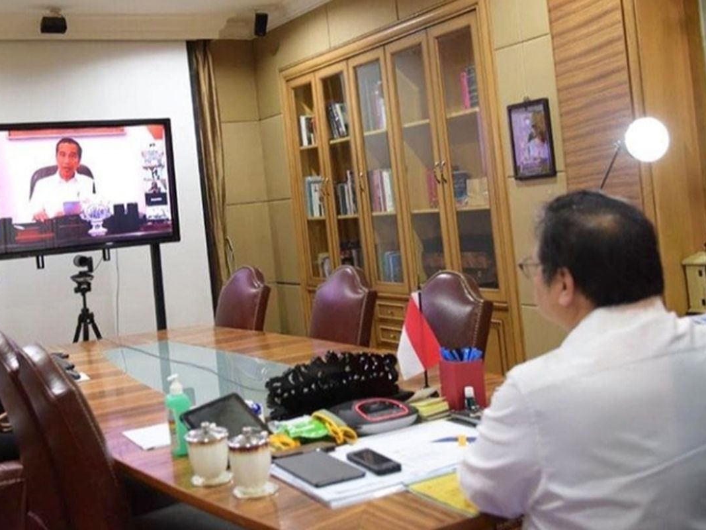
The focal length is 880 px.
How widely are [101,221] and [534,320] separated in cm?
265

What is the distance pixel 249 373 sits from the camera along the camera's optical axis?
2.88 m

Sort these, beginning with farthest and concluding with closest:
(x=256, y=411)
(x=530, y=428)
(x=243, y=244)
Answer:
(x=243, y=244), (x=256, y=411), (x=530, y=428)

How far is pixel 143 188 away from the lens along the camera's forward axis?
17.5 ft

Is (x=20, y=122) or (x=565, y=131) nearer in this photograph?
(x=565, y=131)

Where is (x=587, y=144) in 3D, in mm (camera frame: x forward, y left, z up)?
(3656, -974, 498)

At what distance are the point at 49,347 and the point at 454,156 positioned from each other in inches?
87.7

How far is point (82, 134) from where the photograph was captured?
5185mm

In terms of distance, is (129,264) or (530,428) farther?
(129,264)

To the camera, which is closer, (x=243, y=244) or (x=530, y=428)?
(x=530, y=428)

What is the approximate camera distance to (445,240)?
460cm

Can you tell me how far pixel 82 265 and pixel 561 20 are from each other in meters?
3.14

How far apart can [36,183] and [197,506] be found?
3865 mm

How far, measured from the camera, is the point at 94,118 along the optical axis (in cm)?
575

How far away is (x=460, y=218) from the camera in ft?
14.8

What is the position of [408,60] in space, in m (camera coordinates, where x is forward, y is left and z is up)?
(4.81, -0.30, 1.11)

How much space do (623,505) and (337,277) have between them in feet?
7.82

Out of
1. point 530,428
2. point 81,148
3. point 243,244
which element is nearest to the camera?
point 530,428

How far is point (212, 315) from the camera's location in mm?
6199

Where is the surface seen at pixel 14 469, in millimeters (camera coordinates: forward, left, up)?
(2850, 1085, -655)

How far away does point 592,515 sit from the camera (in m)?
1.31

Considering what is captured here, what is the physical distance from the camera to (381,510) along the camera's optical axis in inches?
58.2

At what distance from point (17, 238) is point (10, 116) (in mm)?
939
